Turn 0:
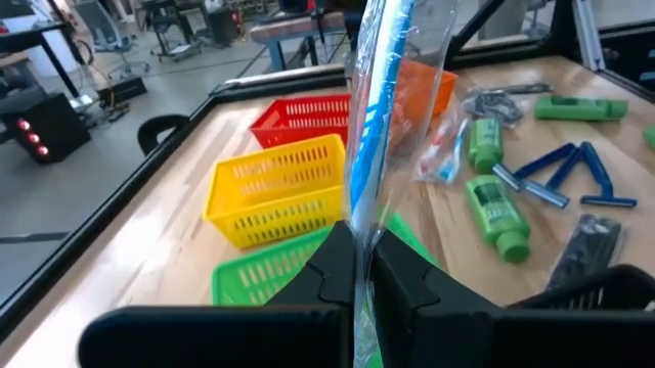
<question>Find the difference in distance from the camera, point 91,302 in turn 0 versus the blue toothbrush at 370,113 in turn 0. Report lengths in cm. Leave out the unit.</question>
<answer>24.4</answer>
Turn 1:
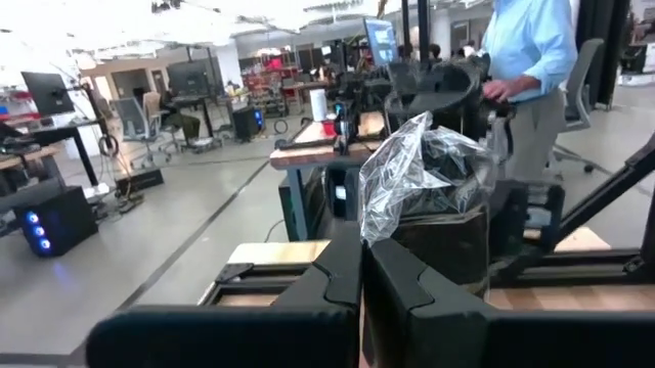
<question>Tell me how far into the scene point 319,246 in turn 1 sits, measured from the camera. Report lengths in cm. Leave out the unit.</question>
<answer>73.0</answer>
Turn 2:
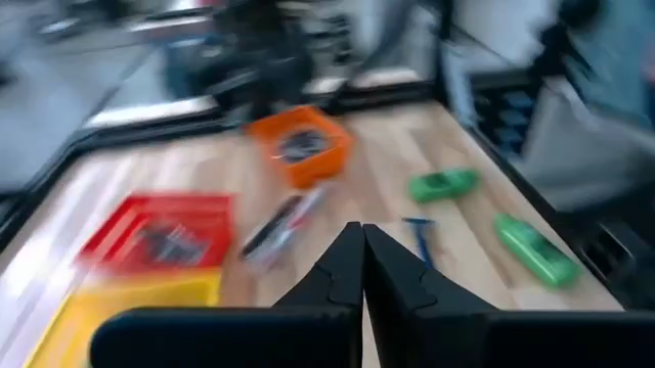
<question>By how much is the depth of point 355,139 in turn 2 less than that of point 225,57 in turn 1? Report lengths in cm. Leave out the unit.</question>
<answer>436.3</answer>
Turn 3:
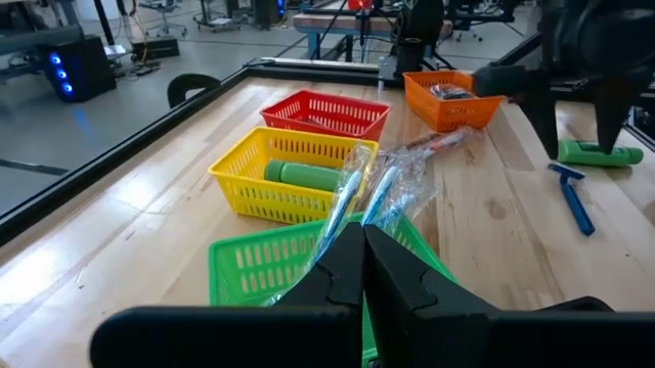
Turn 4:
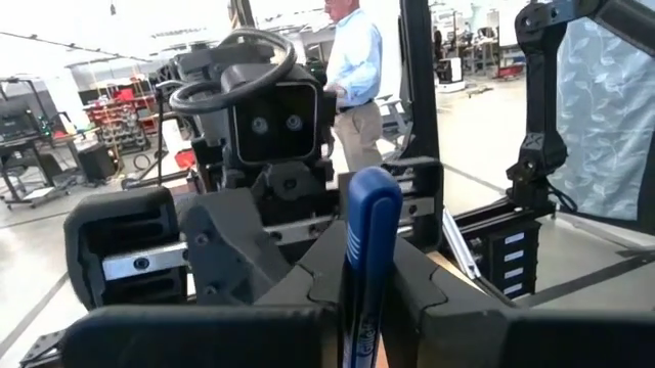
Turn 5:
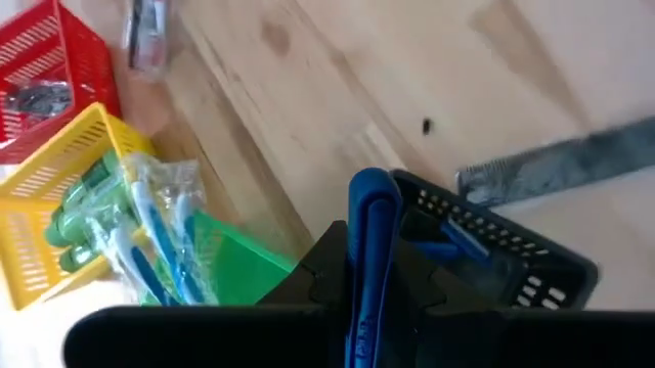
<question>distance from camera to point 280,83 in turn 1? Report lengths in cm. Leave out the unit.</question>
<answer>514.9</answer>
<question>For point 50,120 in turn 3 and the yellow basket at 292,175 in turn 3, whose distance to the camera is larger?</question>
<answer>point 50,120 in turn 3</answer>
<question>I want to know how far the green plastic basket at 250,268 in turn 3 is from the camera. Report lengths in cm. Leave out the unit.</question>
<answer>26.2</answer>
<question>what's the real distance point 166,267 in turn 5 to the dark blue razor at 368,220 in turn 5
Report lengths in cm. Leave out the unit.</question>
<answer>18.4</answer>
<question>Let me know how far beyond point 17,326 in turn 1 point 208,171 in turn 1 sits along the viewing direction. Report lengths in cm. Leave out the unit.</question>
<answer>257.2</answer>
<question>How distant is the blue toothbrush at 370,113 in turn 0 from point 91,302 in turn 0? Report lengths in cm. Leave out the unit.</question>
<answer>38.1</answer>
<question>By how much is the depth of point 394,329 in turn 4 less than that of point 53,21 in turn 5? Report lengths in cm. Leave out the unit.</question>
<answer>23.0</answer>
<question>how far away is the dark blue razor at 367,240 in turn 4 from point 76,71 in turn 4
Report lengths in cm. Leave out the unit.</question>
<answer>517.7</answer>
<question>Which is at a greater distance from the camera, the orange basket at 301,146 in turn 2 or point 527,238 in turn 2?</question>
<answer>orange basket at 301,146 in turn 2</answer>
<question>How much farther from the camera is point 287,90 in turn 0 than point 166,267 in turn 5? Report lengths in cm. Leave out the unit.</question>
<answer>56.3</answer>
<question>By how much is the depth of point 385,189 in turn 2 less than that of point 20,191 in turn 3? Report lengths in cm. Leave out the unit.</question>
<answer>135.8</answer>
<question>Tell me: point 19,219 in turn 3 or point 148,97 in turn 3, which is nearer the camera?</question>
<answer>point 19,219 in turn 3</answer>
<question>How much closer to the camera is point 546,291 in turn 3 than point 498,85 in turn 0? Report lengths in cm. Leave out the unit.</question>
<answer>31.0</answer>
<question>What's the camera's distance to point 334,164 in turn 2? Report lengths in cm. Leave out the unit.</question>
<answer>52.3</answer>
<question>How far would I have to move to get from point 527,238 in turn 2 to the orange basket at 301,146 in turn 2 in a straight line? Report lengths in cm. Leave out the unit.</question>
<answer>34.1</answer>
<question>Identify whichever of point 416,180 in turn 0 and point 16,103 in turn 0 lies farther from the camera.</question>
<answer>point 16,103 in turn 0</answer>
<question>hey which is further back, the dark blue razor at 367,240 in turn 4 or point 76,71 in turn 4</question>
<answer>point 76,71 in turn 4</answer>
